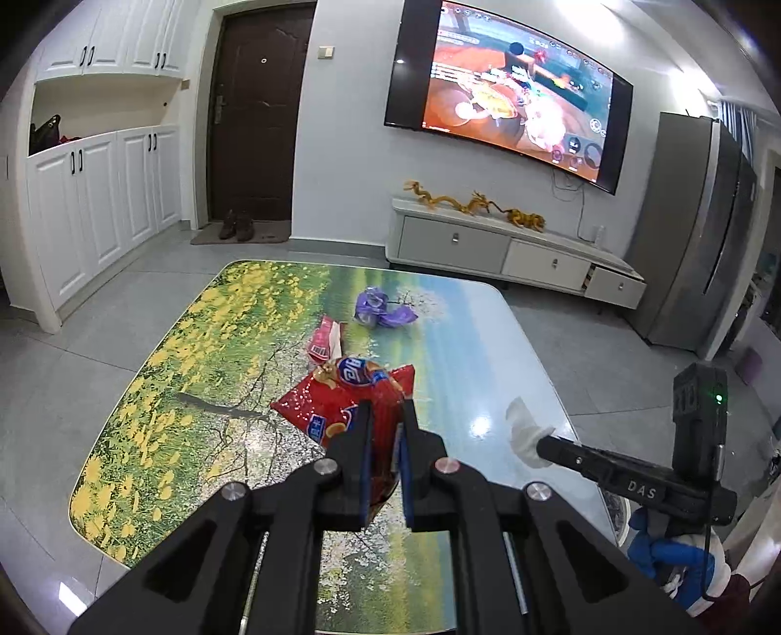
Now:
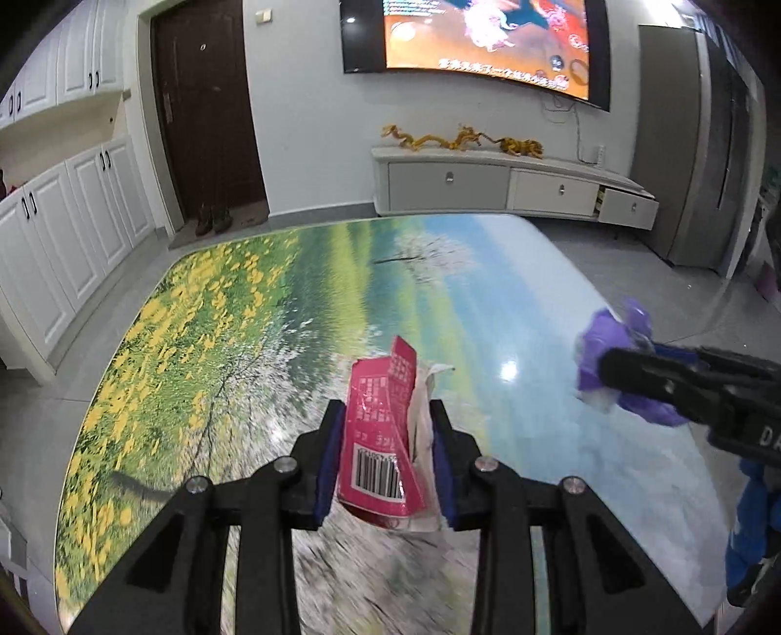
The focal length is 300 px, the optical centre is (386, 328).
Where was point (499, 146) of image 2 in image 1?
[506, 215]
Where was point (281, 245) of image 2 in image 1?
[316, 274]
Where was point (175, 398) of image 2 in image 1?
[237, 357]
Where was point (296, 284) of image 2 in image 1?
[326, 304]
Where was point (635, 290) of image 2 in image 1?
[606, 362]
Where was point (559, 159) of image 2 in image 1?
[558, 235]
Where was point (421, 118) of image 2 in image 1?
[441, 179]
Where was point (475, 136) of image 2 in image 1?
[485, 203]
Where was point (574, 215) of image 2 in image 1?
[562, 287]
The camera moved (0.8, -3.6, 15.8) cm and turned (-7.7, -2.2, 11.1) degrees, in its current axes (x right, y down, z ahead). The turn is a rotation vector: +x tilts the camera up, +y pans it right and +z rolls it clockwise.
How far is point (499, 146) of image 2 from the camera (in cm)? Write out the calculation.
Match in image 1: (506, 215)
Lens distortion: too large to triangulate
Depth: about 126.3 cm
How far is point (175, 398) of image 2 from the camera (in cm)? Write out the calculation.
Match in image 1: (237, 357)
Lens distortion: too large to triangulate
Depth: about 20.8 cm
